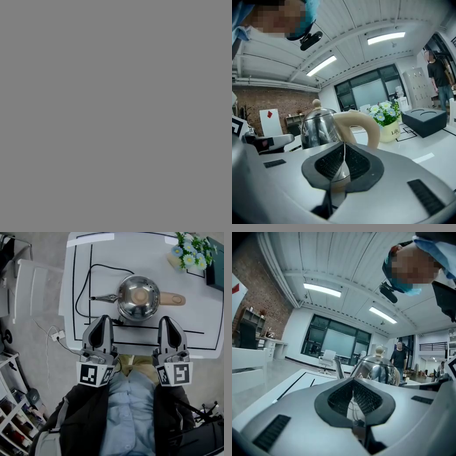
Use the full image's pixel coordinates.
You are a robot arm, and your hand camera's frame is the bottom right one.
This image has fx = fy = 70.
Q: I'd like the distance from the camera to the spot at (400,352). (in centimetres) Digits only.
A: 176
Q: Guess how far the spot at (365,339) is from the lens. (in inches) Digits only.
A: 158
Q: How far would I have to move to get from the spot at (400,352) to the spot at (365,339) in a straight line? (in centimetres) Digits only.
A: 238
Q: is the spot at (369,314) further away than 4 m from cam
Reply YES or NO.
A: NO
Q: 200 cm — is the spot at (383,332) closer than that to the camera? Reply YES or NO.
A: NO
